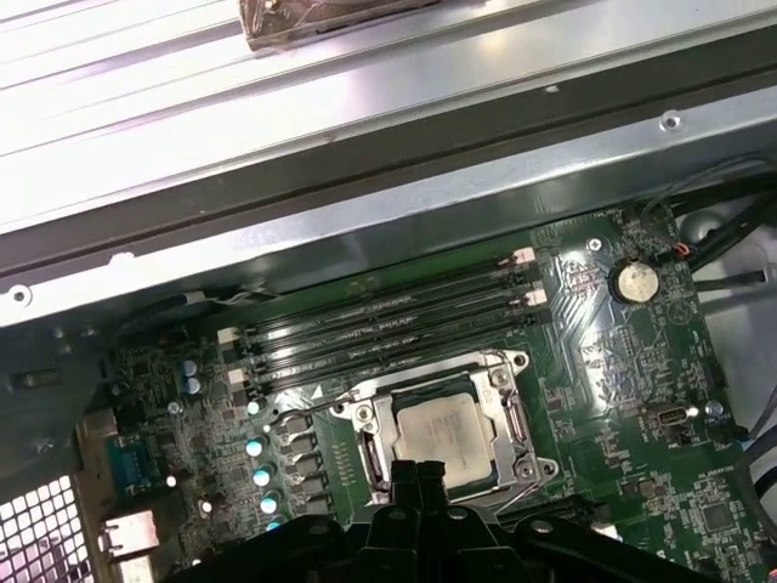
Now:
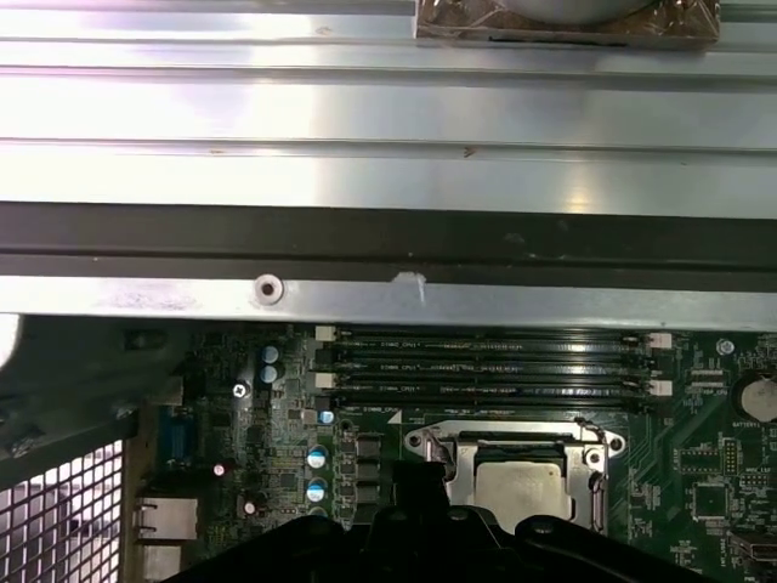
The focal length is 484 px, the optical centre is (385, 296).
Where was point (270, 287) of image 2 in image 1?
[21, 295]
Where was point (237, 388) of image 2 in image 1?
[171, 406]
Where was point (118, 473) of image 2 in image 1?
[72, 505]
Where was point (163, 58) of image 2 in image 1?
[35, 137]
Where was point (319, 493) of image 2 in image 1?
[265, 477]
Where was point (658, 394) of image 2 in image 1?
[534, 303]
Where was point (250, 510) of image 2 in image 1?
[208, 509]
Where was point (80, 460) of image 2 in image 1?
[23, 499]
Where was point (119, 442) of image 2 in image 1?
[65, 478]
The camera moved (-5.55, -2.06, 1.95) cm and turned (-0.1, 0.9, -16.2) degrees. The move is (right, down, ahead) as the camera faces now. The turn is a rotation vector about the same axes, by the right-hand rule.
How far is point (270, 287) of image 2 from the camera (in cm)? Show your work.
Match in image 1: (21, 295)
Lens distortion: small
With the camera's turn undone = (21, 295) rotated by (0.1, -0.9, 16.2) degrees = (24, 190)
Parallax in x = 24 − 270 = -246 px
Pixels from centre = 24 − 385 = -361 px
Depth = (focal length × move right − pixels from centre × move ahead) ÷ parallax = (484 × (-5.55) − (-361) × 1.95) ÷ (-246) = (-2686.2 − (-703.95)) ÷ (-246) = -1982.25 ÷ (-246) = 8.1 cm
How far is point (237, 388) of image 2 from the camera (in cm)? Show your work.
Match in image 1: (171, 406)
Lens distortion: small
With the camera's turn undone = (171, 406) rotated by (0.1, -0.9, 16.2) degrees = (140, 340)
Parallax in x = 140 − 237 = -97 px
Pixels from centre = 140 − 385 = -245 px
Depth = (focal length × move right − pixels from centre × move ahead) ÷ parallax = (484 × (-5.55) − (-245) × 1.95) ÷ (-97) = (-2686.2 − (-477.75)) ÷ (-97) = -2208.45 ÷ (-97) = 22.8 cm
